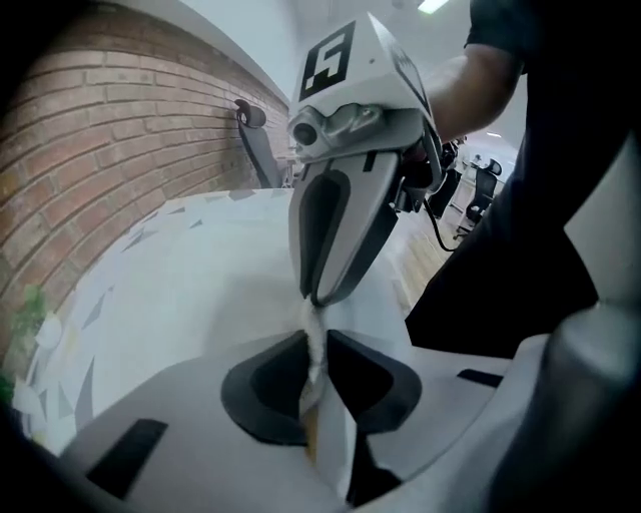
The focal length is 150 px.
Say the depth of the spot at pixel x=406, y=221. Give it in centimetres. It's about 189.4 centimetres away.
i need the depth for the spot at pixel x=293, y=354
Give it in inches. Approximately 2.7 inches.
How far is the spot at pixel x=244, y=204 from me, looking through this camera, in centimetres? That's 31.2 centimetres.
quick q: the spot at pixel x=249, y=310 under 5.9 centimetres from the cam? nope
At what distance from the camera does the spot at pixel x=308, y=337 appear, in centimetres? I'd say 8.5 centimetres.
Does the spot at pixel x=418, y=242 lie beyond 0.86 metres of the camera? yep
